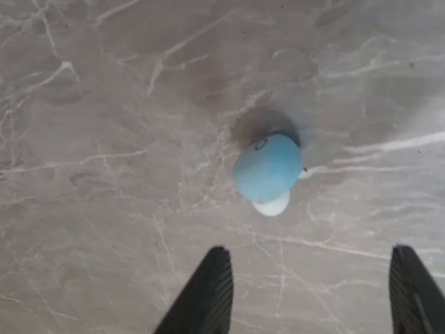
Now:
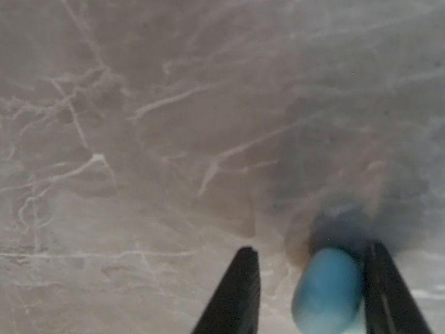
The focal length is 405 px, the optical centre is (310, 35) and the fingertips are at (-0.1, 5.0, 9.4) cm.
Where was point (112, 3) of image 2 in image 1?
out of view
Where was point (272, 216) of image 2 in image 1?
[206, 107]
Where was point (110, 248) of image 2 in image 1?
[77, 154]
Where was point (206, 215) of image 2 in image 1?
[155, 112]
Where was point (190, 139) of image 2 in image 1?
[140, 41]
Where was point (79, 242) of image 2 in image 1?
[50, 151]
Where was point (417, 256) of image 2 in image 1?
[316, 134]
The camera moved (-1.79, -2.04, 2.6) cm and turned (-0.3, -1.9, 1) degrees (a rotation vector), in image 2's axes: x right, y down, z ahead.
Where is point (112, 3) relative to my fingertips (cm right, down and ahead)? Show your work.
Match in image 1: out of view, so can't triangulate
Depth ≈ 8.1 cm
Right of the camera = (x - centre x) · depth / focal length = (112 - 310) · 8.1 / 405 = -4.0 cm
Down from the camera = (y - centre y) · depth / focal length = (3 - 35) · 8.1 / 405 = -0.6 cm
Offset = (right, down, depth) - fingertips = (-4.0, -0.6, 8.1) - (-0.1, 5.0, 9.4) = (-3.9, -5.6, -1.3) cm
Would the fingertips close on that exact spot? no
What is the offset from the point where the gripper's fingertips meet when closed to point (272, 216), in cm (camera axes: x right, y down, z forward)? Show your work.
Match in image 1: (206, 107)
Lens distortion: small
With the camera's turn undone = (206, 107) rotated by (0.3, 1.9, -1) degrees = (222, 106)
Disparity in y = 106 - 216 = -110 px
Pixels from centre = 106 - 35 = 71 px
Depth = (focal length · move down - pixels from centre · move ahead) / disparity = (405 · (-2.04) - 71 · 2.6) / (-110) = (-826.2 - 184.6) / (-110) = -1010.8 / (-110) = 9.2 cm
Right of the camera ≈ -0.9 cm
Down from the camera ≈ 3.8 cm
Offset = (right, down, depth) - fingertips = (-0.9, 3.8, 9.2) - (-0.1, 5.0, 9.4) = (-0.8, -1.2, -0.2) cm
Would the fingertips close on that exact spot? maybe
